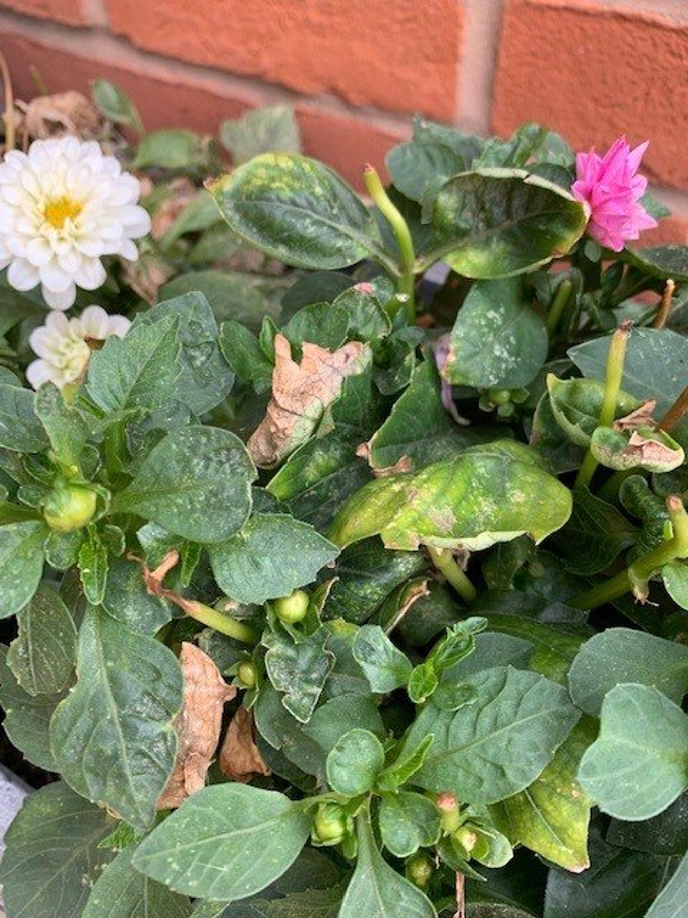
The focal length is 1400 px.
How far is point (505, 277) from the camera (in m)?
0.553
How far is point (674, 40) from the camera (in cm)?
66.5
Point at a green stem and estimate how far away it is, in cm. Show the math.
Pixel: (608, 396)
Edges: (582, 486), (627, 322)
Size in the image = √((627 − 582)² + (486 − 322)²) = 170 px
True size ≈ 6.0 cm
Distance from the camera = focal length × true size ÷ size in the image = 1400 × 6.0 ÷ 170 = 49.4 cm
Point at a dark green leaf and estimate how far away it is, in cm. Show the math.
Pixel: (119, 720)
Edges: (113, 620), (128, 821)
Size in the image = √((128 − 113)² + (821 − 620)²) = 202 px
True size ≈ 6.9 cm
Distance from the camera = focal length × true size ÷ size in the image = 1400 × 6.9 ÷ 202 = 47.8 cm
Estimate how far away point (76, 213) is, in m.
0.630
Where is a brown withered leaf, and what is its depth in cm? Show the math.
Pixel: (197, 725)
Edges: (178, 805), (207, 656)
Size in the image = √((207 − 178)² + (805 − 656)²) = 152 px
True size ≈ 5.4 cm
Distance from the camera = focal length × true size ÷ size in the image = 1400 × 5.4 ÷ 152 = 49.7 cm
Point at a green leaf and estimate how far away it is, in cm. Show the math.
Pixel: (459, 504)
Edges: (333, 524), (568, 489)
Size in the image = √((568 − 333)² + (524 − 489)²) = 238 px
True size ≈ 8.3 cm
Distance from the camera = focal length × true size ÷ size in the image = 1400 × 8.3 ÷ 238 = 48.8 cm
